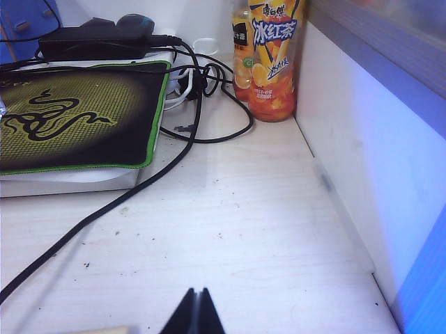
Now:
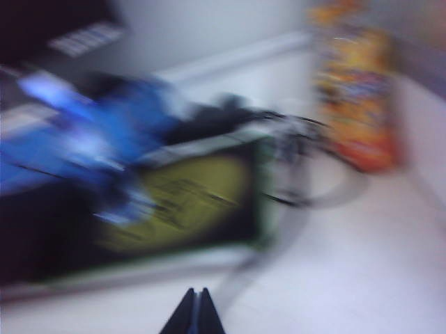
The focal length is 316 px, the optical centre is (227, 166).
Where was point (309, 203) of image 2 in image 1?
[196, 138]
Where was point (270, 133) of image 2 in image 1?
[168, 61]
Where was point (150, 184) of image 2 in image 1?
[12, 92]
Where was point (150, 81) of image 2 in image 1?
out of view
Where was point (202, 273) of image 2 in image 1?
[66, 197]
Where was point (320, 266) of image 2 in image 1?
[196, 195]
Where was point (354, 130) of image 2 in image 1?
[250, 72]
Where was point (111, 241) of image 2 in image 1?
out of view
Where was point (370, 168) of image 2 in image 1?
[258, 112]
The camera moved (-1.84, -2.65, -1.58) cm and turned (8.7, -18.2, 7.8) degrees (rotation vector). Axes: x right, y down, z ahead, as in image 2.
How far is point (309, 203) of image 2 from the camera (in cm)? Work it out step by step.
Same point in image 1: (196, 138)
Lens distortion: small
Corrected for the turn = (196, 138) rotated by (-8.7, 18.2, -7.8) degrees = (297, 184)
Parallax in y = 184 - 203 = -19 px
Pixels from centre = 184 - 166 = 18 px
Depth = (focal length * move down - pixels from centre * move ahead) / parallax = (316 * (-2.65) - 18 * (-1.58)) / (-19) = (-837.4 - (-28.44)) / (-19) = -808.96 / (-19) = 42.6 cm
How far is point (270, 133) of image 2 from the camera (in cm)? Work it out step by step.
Same point in image 1: (168, 61)
Lens distortion: small
Corrected for the turn = (168, 61) rotated by (-8.7, 18.2, -7.8) degrees = (260, 115)
Parallax in y = 115 - 133 = -18 px
Pixels from centre = 115 - 166 = -51 px
Depth = (focal length * move down - pixels from centre * move ahead) / parallax = (316 * (-2.65) - (-51) * (-1.58)) / (-18) = (-837.4 - 80.58) / (-18) = -917.98 / (-18) = 51.0 cm
